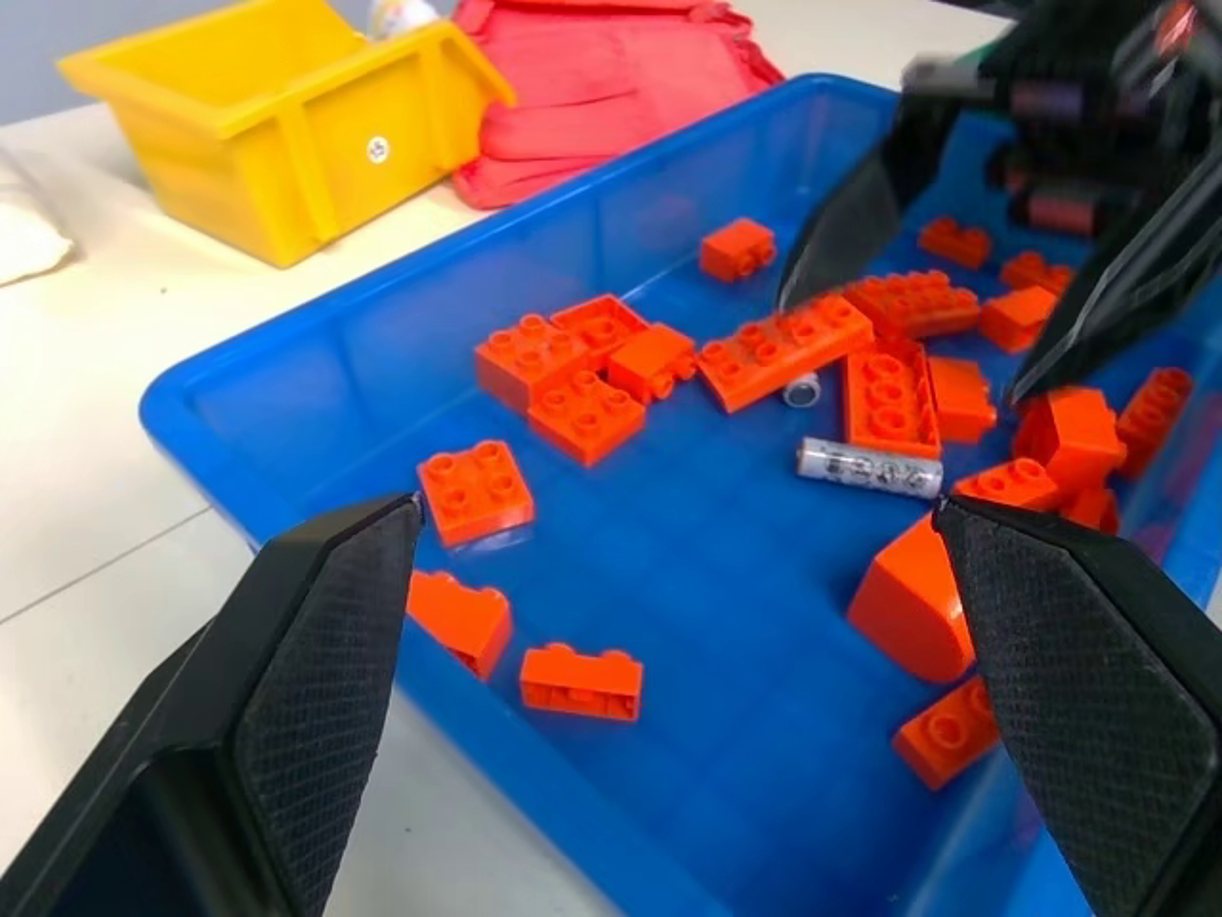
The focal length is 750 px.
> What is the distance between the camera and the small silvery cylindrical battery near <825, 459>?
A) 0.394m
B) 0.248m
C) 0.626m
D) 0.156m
B) 0.248m
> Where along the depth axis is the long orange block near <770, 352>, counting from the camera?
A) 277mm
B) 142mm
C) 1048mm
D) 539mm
A) 277mm
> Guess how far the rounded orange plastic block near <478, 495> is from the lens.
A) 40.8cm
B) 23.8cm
B) 23.8cm
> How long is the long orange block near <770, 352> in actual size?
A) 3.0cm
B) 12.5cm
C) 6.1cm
C) 6.1cm
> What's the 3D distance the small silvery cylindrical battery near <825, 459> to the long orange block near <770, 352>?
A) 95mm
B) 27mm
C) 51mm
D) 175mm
C) 51mm
